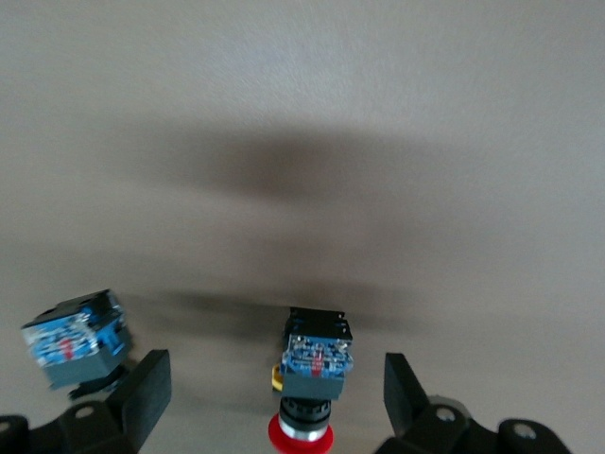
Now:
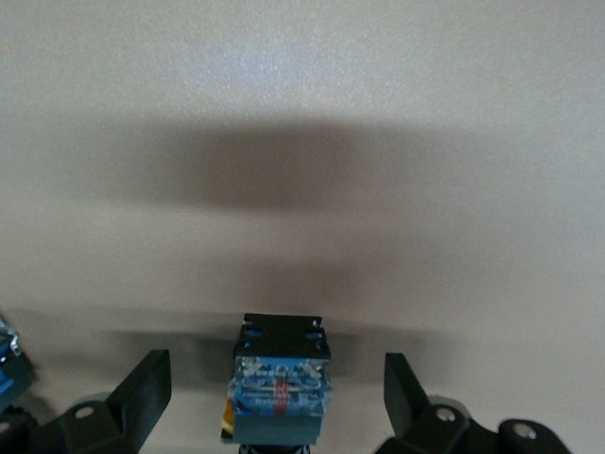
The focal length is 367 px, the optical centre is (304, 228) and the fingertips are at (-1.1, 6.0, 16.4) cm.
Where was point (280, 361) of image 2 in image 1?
[319, 340]
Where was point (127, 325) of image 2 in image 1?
[197, 290]
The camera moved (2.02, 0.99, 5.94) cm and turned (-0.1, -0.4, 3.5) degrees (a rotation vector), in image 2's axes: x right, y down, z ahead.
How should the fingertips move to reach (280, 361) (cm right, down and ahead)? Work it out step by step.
Same point in image 1: (319, 340)
Lens distortion: small
Corrected for the turn = (319, 340) rotated by (0.1, 0.4, -3.5) degrees = (328, 338)
Disparity in x = 328 - 280 = 48 px
Pixels from centre = 328 - 304 = 24 px
Depth = (focal length * move right - pixels from centre * move ahead) / disparity = (367 * 2.02 - 24 * 5.94) / 48 = (741.34 - 142.56) / 48 = 598.78 / 48 = 12.5 cm
Right of the camera = (x - centre x) * depth / focal length = (280 - 304) * 12.5 / 367 = -0.8 cm
Down from the camera = (y - centre y) * depth / focal length = (361 - 228) * 12.5 / 367 = 4.5 cm
Offset = (right, down, depth) - fingertips = (-0.8, 4.5, 12.5) - (-1.1, 6.0, 16.4) = (0.3, -1.5, -3.9) cm
Is that point where the fingertips would close? no
